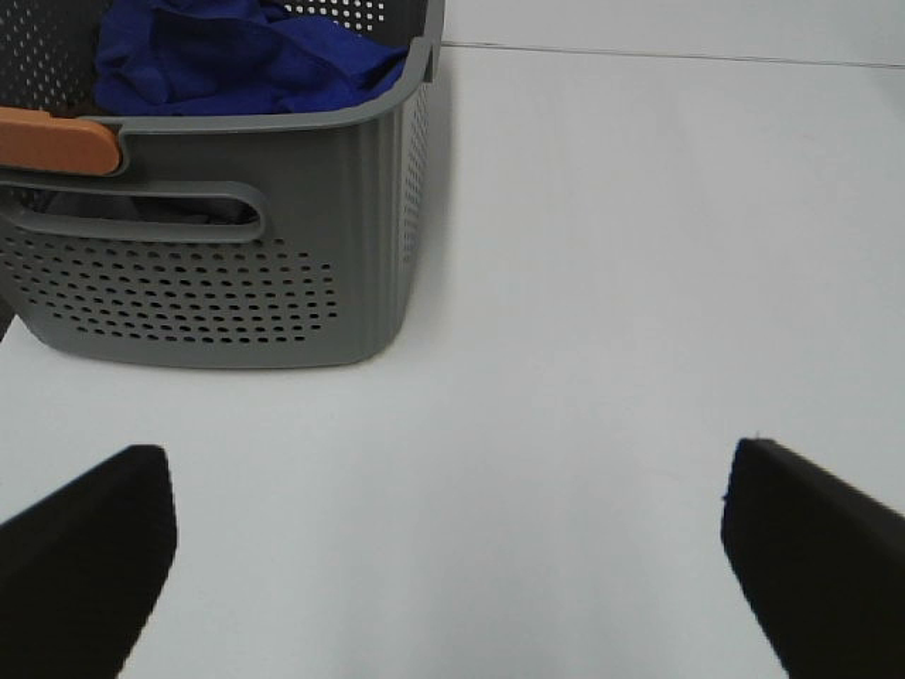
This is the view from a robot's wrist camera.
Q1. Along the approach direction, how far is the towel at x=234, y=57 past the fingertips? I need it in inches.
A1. Depth-wise, along the approach, the towel at x=234, y=57 lies in front of the fingers by 15.9 in.

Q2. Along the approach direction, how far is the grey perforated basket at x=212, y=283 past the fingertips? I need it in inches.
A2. Depth-wise, along the approach, the grey perforated basket at x=212, y=283 lies in front of the fingers by 9.5 in.

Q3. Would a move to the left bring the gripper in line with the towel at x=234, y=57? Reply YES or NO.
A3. YES

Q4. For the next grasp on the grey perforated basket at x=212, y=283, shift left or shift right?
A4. Relative to my fingers, the grey perforated basket at x=212, y=283 is on my left.

